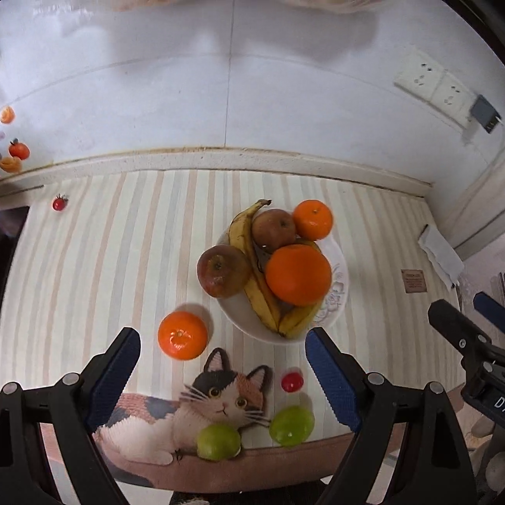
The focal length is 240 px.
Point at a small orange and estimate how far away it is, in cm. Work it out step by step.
Location: (181, 333)
Opposite edges: (157, 335), (207, 335)
Apparent size = 207 - 157 = 50 px
Real size ≈ 6.2 cm
Depth = focal length · real size / apparent size = 240 · 6.2 / 50 = 29.8 cm
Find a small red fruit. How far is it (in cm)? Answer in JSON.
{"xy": [59, 204], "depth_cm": 38.7}
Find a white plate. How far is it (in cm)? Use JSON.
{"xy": [238, 309], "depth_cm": 31.6}
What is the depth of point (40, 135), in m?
0.315
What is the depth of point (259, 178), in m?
0.436
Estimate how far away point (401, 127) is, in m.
0.302
